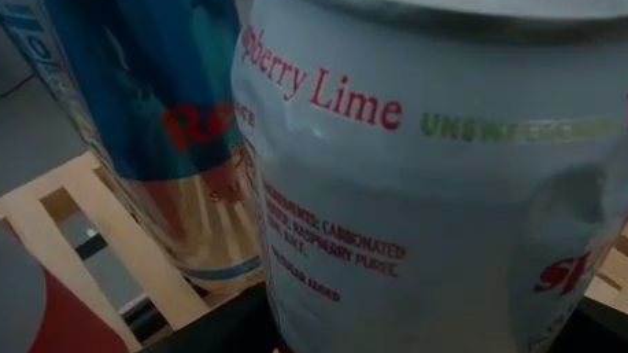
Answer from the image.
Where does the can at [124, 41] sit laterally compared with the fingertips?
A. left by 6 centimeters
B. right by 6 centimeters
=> A.
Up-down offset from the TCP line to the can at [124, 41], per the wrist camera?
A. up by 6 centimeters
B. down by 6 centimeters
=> A.
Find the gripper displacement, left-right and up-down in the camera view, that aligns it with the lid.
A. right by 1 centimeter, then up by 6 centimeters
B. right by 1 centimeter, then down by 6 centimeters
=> A.
